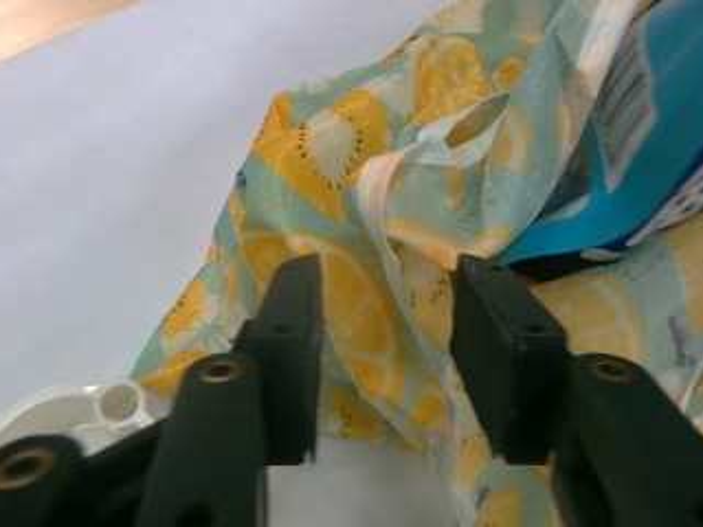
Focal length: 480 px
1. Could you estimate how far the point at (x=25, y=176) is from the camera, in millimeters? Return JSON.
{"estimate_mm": 228}
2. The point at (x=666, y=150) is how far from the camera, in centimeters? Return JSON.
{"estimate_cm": 12.0}
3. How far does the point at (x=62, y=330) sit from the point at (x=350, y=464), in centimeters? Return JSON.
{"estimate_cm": 13.8}
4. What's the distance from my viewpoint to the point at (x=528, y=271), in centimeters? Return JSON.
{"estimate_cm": 12.2}
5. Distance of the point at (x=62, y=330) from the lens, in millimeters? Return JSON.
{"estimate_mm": 203}
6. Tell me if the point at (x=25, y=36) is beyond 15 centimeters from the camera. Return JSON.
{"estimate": true}
